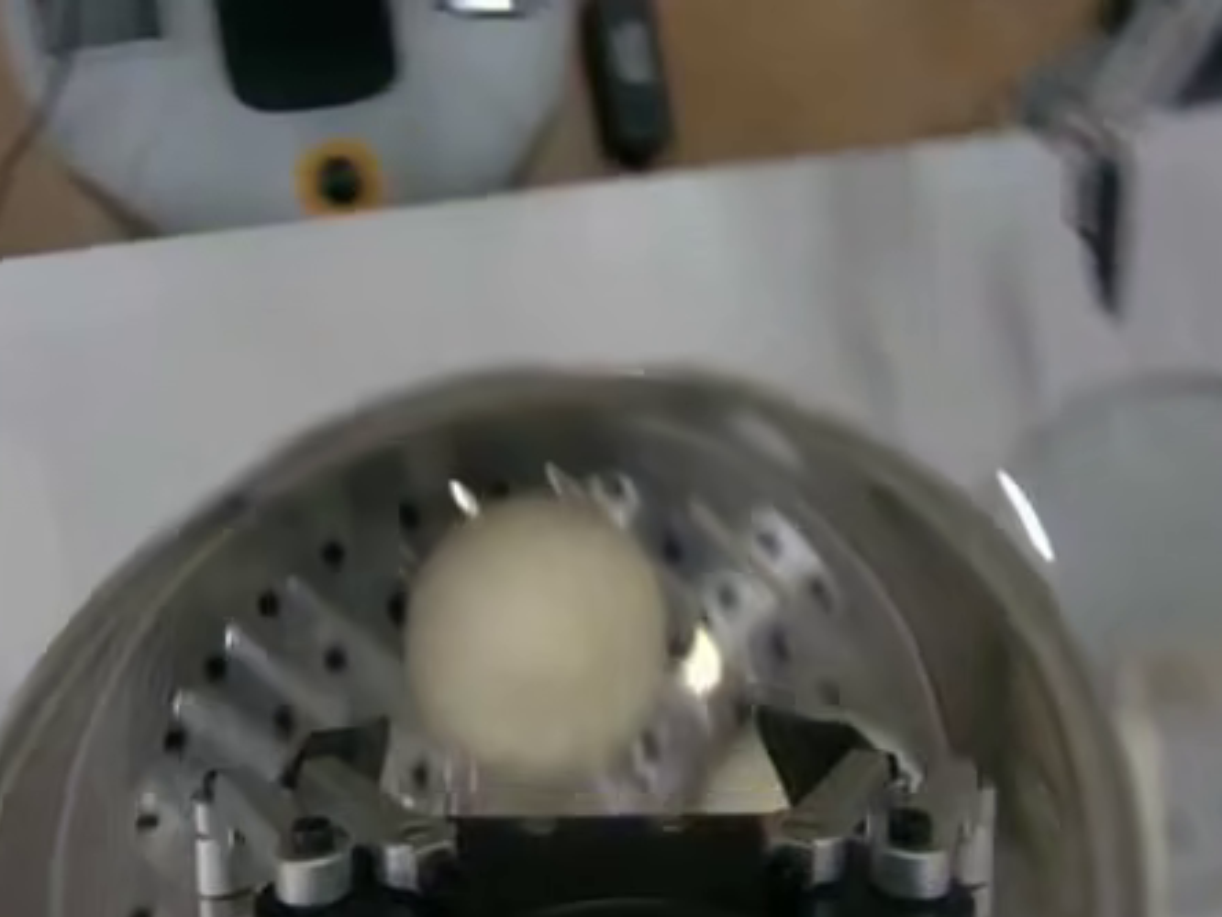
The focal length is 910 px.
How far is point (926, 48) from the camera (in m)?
1.267
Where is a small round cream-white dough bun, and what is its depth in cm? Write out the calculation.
Position in the image: (535, 637)
Edges: (530, 500), (541, 780)
Size in the image = √((541 − 530)² + (780 − 500)²) = 280 px
Physical size ≈ 7.5 cm
Distance from the camera = focal length × physical size ÷ size in the image = 910 × 7.5 ÷ 280 = 24.4 cm
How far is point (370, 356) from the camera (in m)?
0.410
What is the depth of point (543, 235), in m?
0.427
